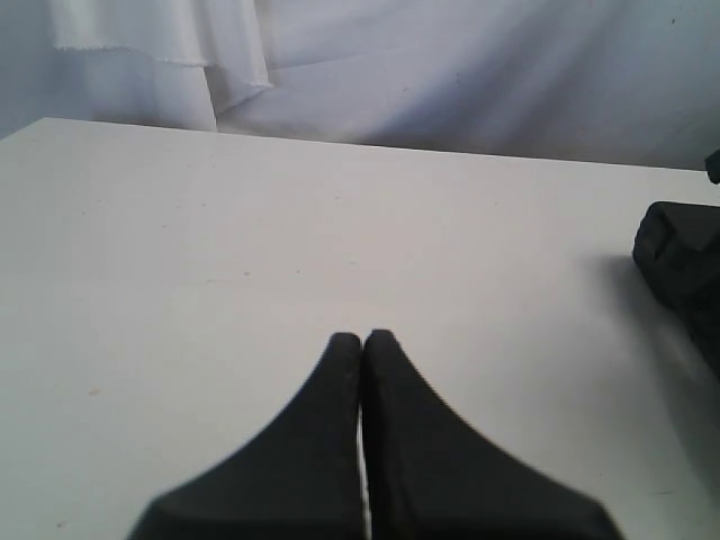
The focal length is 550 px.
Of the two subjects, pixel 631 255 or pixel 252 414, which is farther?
pixel 631 255

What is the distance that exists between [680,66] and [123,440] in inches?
32.13

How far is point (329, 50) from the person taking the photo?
83.7cm

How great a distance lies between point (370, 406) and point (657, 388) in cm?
33.8

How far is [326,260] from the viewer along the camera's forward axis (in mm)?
486

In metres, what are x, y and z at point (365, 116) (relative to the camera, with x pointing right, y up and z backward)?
(0.011, 0.201, -0.866)

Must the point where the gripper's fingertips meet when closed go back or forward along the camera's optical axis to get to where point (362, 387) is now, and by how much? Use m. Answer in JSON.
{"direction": "back", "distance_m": 0.022}

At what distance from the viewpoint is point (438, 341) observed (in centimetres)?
40.0

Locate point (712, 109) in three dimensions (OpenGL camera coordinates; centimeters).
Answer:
(50.3, 19.2, -79.3)

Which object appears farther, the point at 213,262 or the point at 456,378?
the point at 213,262

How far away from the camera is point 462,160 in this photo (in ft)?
2.236

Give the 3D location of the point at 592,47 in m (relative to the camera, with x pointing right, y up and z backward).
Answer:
(0.325, 0.274, -0.776)

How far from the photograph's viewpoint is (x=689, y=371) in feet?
1.245

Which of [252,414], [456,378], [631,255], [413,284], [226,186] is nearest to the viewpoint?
[252,414]

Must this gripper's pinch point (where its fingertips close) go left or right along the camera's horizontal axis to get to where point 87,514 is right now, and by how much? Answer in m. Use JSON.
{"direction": "left", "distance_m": 0.140}

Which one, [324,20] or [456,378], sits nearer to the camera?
[456,378]

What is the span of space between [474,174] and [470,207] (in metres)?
0.082

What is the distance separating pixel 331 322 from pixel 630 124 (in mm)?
630

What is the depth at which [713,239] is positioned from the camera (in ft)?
1.318

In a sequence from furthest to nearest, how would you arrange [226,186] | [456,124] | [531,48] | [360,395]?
[456,124] > [531,48] > [226,186] > [360,395]

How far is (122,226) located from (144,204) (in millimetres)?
45

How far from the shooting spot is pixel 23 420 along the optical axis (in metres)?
0.335

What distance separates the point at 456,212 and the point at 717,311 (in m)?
0.251

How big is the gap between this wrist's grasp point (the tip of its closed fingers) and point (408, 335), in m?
0.289

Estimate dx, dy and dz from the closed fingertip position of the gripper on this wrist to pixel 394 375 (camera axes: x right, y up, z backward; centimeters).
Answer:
(0.5, 0.9, 2.4)

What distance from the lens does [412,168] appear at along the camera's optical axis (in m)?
0.659

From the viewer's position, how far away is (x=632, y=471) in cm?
31.3
